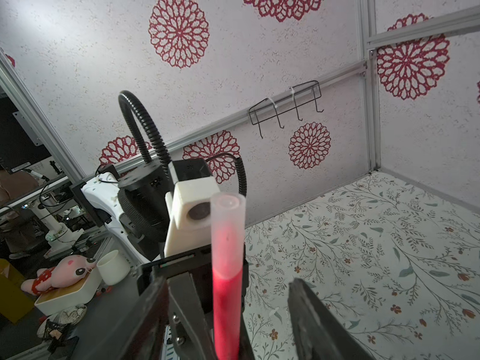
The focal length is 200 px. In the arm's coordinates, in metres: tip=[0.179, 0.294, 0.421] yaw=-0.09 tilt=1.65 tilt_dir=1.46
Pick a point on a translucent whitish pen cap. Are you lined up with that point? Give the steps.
Translucent whitish pen cap: at (228, 204)
Where the gripper would land if it went straight down: (226, 289)
Offset right in the image ≈ 0.012 m
Offset up in the image ≈ 0.009 m
Image right, in the arm's axes = (cos(yaw), sin(yaw)) = (cos(-0.09), sin(-0.09)) = (0.996, -0.090)
Image up, in the arm's axes = (-sin(yaw), cos(yaw)) = (0.090, 0.996)
Move = offset right × image right + offset up × image up = 0.012 × (0.996, -0.090) + 0.009 × (0.090, 0.996) = (0.013, 0.008) m
Goal = tip + move = (0.179, 0.294) + (0.013, 0.008) = (0.192, 0.302) m
Distance to move = √(0.013² + 0.008²) = 0.015 m
Lined up (within 0.02 m)? 0.015 < 0.02, so yes
